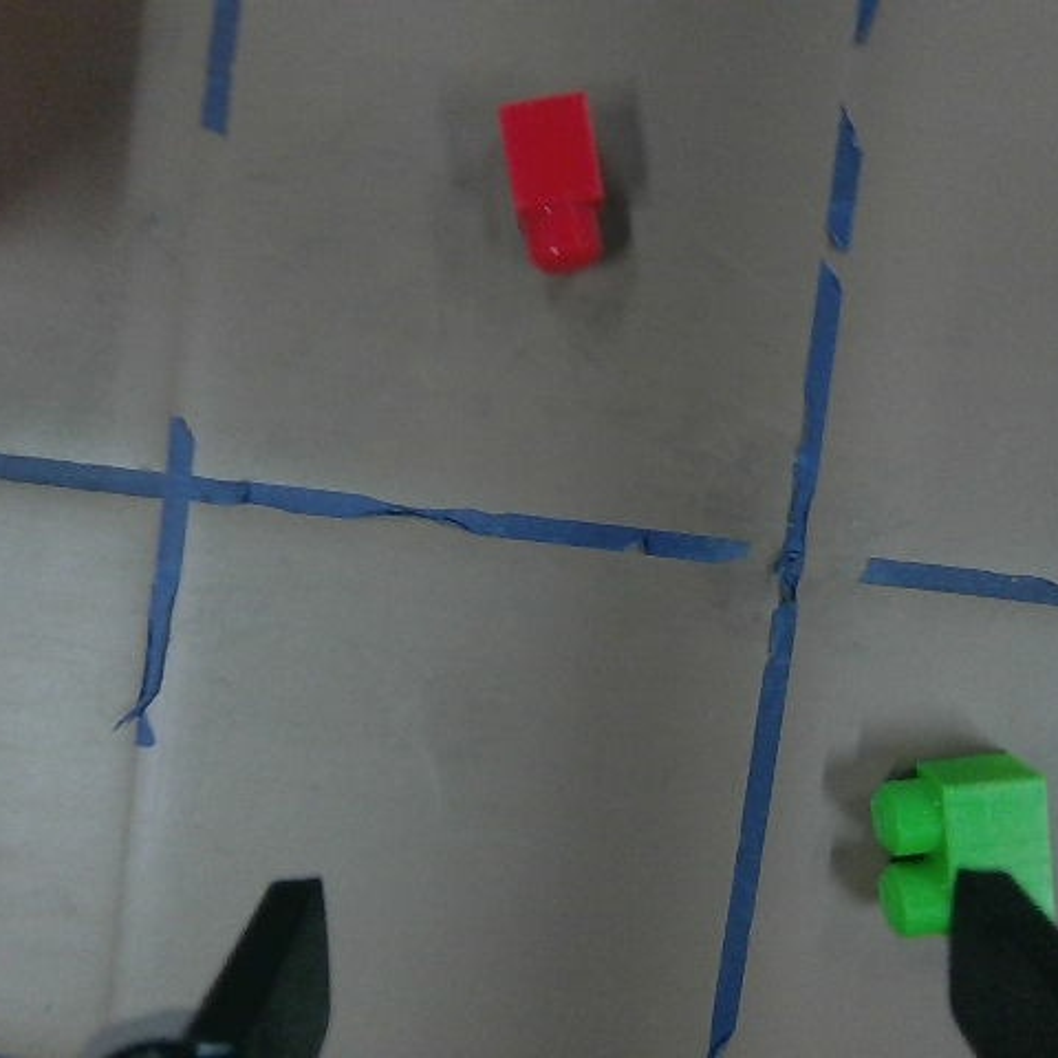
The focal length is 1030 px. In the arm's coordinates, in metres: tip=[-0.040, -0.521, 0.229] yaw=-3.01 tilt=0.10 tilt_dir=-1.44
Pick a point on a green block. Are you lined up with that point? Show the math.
Green block: at (973, 814)
Where the gripper would land: (591, 673)
Gap right in the image ≈ 0.135 m
Gap up in the image ≈ -0.048 m
Image right, in the arm's axes = (cos(yaw), sin(yaw)) = (cos(-3.01), sin(-3.01)) = (-0.991, -0.131)
Image up, in the arm's axes = (-sin(yaw), cos(yaw)) = (0.131, -0.991)
Move = gap right * image right + gap up * image up = 0.135 * (-0.991, -0.131) + (-0.048) * (0.131, -0.991) = (-0.140, 0.030) m
Goal = tip + move = (-0.040, -0.521) + (-0.140, 0.030) = (-0.180, -0.491) m
Distance to move = sqrt((-0.140)^2 + 0.030^2) = 0.143 m
Lined up (within 0.02 m)? 0.143 >= 0.02, so no
